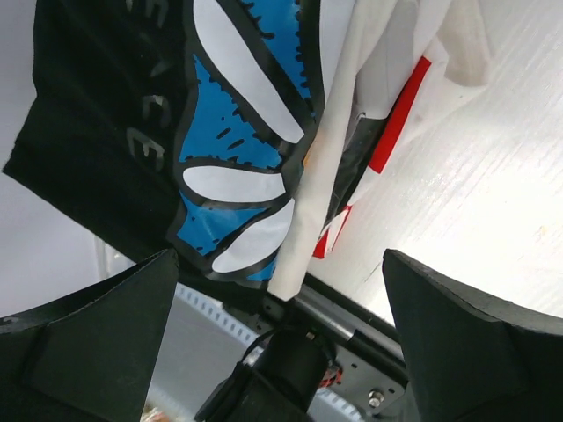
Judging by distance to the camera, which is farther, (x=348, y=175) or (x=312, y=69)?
(x=348, y=175)

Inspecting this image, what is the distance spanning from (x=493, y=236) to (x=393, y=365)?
6.47 inches

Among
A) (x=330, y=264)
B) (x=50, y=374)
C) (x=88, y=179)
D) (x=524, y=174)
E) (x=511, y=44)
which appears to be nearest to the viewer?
(x=50, y=374)

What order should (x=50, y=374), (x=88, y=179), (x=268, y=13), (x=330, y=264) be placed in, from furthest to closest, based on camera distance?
(x=330, y=264), (x=88, y=179), (x=268, y=13), (x=50, y=374)

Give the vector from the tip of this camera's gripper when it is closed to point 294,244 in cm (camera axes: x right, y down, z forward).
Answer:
(1.0, 0.0, 8.2)

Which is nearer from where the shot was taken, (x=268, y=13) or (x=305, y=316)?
(x=268, y=13)

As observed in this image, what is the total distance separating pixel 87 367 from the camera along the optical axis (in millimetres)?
81

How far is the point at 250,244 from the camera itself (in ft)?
0.709

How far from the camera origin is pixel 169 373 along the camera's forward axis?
2.067 feet

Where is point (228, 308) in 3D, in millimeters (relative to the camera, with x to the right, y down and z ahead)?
(-65, 105, 411)

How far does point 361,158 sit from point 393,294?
9.3 centimetres

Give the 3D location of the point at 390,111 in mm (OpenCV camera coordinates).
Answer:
(56, -57, 179)

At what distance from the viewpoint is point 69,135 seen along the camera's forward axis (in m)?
0.231

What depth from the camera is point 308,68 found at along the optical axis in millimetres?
148

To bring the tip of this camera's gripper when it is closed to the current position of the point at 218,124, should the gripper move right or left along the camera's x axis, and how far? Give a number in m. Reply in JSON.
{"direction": "left", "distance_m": 0.032}

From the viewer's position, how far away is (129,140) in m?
0.214

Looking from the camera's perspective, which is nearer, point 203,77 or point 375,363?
point 203,77

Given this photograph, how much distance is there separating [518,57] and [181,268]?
231 millimetres

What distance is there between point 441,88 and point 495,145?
0.185 feet

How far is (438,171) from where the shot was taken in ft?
0.726

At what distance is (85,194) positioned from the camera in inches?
9.37

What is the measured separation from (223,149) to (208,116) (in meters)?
0.020

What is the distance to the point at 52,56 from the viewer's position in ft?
0.701

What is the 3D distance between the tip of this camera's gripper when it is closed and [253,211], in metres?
0.057

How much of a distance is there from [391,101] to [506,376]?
0.463ft

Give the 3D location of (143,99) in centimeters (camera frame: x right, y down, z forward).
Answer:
(-8.4, -7.3, 20.6)

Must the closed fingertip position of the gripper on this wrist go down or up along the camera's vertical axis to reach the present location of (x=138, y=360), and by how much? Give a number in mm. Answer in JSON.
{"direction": "down", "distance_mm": 27}
